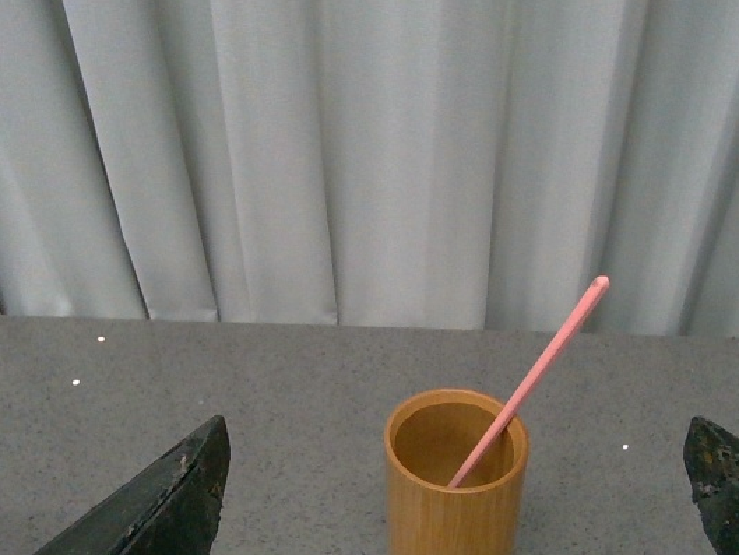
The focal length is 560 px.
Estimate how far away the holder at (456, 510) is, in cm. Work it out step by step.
Actual size ≈ 7.3 cm
Edges: (387, 510), (518, 510)
Size in pixels = 518 − 387 = 131 px
Distance from the camera = focal length × actual size / size in pixels = 560 × 7.3 / 131 = 31.2 cm
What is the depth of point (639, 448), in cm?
47.4
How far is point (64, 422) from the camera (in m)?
0.499
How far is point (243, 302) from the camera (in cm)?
63.7
